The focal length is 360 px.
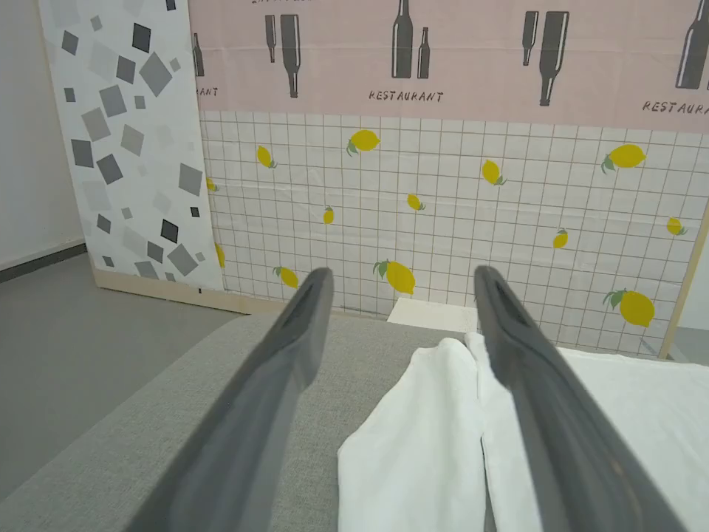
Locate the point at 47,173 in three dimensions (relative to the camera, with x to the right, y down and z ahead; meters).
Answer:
(-1.293, -0.392, 1.592)

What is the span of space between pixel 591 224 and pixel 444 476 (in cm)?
77.1

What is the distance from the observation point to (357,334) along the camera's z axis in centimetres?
47.5

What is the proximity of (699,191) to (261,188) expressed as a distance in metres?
1.075

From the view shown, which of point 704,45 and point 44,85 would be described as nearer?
point 704,45

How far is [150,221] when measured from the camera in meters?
1.231

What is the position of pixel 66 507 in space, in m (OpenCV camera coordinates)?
(-0.201, 0.168, 0.263)

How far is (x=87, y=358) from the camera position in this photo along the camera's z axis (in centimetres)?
107.5

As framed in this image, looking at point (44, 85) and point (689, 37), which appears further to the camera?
point (44, 85)

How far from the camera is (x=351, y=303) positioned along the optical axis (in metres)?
1.104

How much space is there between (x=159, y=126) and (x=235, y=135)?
25.2cm

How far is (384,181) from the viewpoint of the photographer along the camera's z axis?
93.2 cm

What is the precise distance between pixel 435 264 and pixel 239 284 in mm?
640

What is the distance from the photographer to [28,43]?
141.7 centimetres

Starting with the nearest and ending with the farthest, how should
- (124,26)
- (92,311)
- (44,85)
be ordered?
(124,26), (92,311), (44,85)

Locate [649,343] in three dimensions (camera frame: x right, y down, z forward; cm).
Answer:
(74.9, 20.1, 85.3)

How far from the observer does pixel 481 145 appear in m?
0.823

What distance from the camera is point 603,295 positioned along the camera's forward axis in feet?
2.789

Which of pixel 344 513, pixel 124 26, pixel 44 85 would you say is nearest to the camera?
pixel 344 513

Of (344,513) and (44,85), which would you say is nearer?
(344,513)

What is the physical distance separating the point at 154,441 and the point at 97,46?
3.915 feet

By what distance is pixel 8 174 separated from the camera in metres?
1.470

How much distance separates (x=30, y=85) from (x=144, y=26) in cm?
87.0
